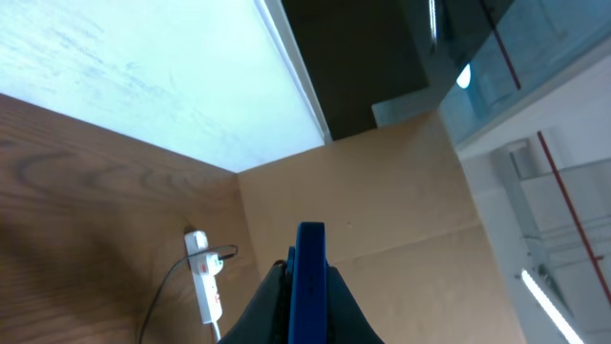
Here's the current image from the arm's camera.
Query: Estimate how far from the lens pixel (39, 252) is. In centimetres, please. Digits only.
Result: 39.0
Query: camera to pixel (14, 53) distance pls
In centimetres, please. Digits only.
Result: 34.8
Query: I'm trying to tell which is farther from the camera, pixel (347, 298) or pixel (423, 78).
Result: pixel (423, 78)
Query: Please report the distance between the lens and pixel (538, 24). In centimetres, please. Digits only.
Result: 242.8
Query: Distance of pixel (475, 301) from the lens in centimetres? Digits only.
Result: 95.3
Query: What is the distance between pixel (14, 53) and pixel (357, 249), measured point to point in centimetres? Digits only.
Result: 94.3
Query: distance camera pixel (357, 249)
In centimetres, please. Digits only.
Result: 104.4
